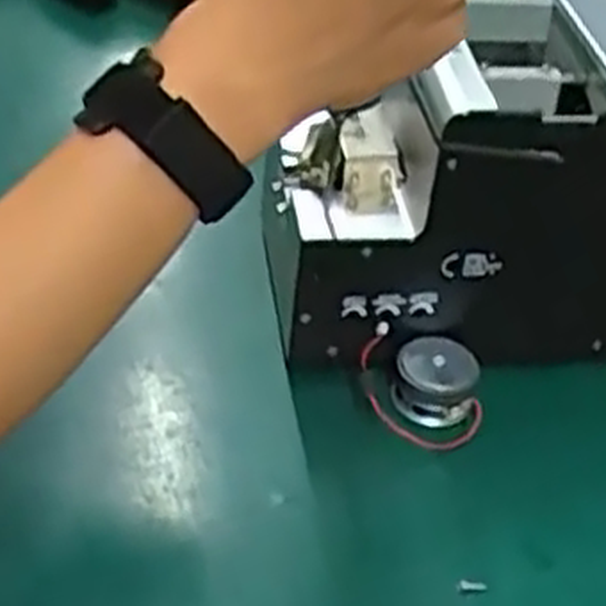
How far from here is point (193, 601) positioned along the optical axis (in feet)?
1.486

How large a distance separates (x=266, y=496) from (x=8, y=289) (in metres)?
0.163

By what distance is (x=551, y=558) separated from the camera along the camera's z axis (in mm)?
468

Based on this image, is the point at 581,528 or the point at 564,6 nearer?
the point at 581,528

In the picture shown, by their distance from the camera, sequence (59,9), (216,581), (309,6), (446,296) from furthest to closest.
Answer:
1. (59,9)
2. (446,296)
3. (216,581)
4. (309,6)

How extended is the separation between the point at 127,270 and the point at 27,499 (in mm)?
120

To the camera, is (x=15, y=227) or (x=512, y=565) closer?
(x=15, y=227)

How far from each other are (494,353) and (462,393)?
44 mm

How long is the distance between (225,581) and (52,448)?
0.092 meters

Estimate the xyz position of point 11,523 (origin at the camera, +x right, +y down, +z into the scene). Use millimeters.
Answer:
(-120, 90, 449)

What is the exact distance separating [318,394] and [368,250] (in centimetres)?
7.6

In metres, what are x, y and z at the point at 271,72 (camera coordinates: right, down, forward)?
(-0.011, -0.081, 0.394)

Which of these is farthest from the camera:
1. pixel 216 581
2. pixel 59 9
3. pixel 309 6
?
pixel 59 9

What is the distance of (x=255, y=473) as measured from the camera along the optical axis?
0.490m

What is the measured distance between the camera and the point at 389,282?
0.513 metres

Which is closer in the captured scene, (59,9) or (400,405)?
(400,405)

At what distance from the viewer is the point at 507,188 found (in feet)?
1.599

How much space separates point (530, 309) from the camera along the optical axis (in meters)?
0.533

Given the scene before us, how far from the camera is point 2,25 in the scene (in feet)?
2.684

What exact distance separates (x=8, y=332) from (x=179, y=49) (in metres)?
0.116

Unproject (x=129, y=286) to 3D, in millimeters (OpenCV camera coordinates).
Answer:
(-63, -6, 403)

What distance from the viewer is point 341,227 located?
516mm

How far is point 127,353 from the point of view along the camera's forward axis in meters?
0.490
